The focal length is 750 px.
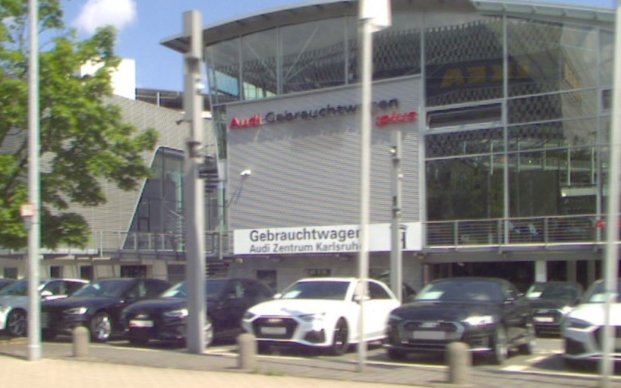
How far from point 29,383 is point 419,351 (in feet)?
19.5

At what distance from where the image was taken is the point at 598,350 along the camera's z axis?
10.7 meters

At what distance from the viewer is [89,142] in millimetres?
14480

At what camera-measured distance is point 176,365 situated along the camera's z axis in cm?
1069

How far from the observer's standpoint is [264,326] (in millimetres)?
12844

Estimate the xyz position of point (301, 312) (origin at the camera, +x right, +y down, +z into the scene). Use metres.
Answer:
(-0.18, 1.98, 12.90)

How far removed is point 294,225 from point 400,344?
64.7 ft

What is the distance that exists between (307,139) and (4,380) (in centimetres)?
2275

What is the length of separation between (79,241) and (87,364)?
175 inches

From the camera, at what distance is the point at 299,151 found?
3154cm

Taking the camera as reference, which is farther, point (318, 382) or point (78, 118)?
point (78, 118)

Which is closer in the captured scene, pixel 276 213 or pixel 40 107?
pixel 40 107

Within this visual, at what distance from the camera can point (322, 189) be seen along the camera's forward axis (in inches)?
1219

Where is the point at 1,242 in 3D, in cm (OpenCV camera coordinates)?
(-573, 84, 1328)

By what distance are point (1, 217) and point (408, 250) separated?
58.1 feet

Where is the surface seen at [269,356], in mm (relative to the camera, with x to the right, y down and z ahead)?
(-727, 2727, 12882)

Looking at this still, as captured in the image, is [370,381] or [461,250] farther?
[461,250]

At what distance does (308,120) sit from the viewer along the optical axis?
31.4 meters

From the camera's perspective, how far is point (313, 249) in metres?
29.6

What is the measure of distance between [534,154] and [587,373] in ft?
57.4

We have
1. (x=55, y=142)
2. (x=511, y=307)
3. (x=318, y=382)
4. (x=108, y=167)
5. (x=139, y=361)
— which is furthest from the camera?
(x=55, y=142)

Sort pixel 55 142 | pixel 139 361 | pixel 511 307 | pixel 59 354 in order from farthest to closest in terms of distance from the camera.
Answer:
pixel 55 142 > pixel 511 307 > pixel 59 354 > pixel 139 361

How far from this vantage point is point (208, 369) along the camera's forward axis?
10287 mm
